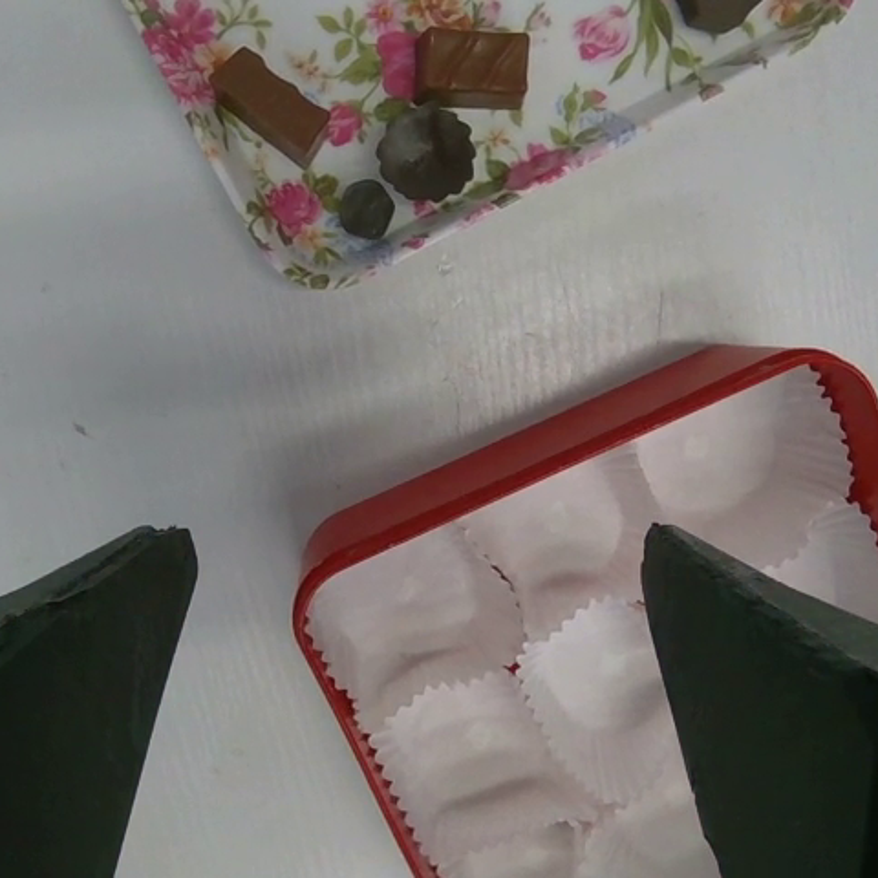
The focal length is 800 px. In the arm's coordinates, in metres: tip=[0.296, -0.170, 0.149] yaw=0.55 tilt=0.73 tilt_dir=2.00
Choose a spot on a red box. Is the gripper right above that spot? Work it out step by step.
Red box: at (723, 370)
Spot straight below the gripper: (376, 444)
Offset right in the image ≈ 0.104 m
Offset up in the image ≈ 0.028 m
Image right, in the arm's axes = (cos(yaw), sin(yaw)) = (cos(0.55), sin(0.55)) = (0.853, 0.523)
Image up, in the arm's axes = (-sin(yaw), cos(yaw)) = (-0.523, 0.853)
Move = offset right × image right + offset up × image up = 0.104 × (0.853, 0.523) + 0.028 × (-0.523, 0.853) = (0.074, 0.078) m
New position = tip + move = (0.296, -0.170) + (0.074, 0.078) = (0.370, -0.092) m
Distance to move = √(0.074² + 0.078²) = 0.108 m
Lined up (within 0.02 m)? 0.108 ≥ 0.02, so no
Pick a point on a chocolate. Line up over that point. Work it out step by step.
Chocolate: at (260, 99)
Spot straight below the gripper: (376, 444)
Offset right in the image ≈ -0.035 m
Offset up in the image ≈ 0.108 m
Image right, in the arm's axes = (cos(yaw), sin(yaw)) = (cos(0.55), sin(0.55)) = (0.853, 0.523)
Image up, in the arm's axes = (-sin(yaw), cos(yaw)) = (-0.523, 0.853)
Move = offset right × image right + offset up × image up = -0.035 × (0.853, 0.523) + 0.108 × (-0.523, 0.853) = (-0.086, 0.074) m
New position = tip + move = (0.296, -0.170) + (-0.086, 0.074) = (0.210, -0.096) m
Distance to move = √((-0.086)² + 0.074²) = 0.113 m
Lined up before the move (within 0.02 m)? 0.113 ≥ 0.02, so no
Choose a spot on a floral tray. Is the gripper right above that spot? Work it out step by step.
Floral tray: at (626, 63)
Spot straight below the gripper: (376, 444)
Offset right in the image ≈ 0.084 m
Offset up in the image ≈ 0.127 m
Image right, in the arm's axes = (cos(yaw), sin(yaw)) = (cos(0.55), sin(0.55)) = (0.853, 0.523)
Image up, in the arm's axes = (-sin(yaw), cos(yaw)) = (-0.523, 0.853)
Move = offset right × image right + offset up × image up = 0.084 × (0.853, 0.523) + 0.127 × (-0.523, 0.853) = (0.005, 0.152) m
New position = tip + move = (0.296, -0.170) + (0.005, 0.152) = (0.301, -0.018) m
Distance to move = √(0.005² + 0.152²) = 0.152 m
Lined up (within 0.02 m)? 0.152 ≥ 0.02, so no
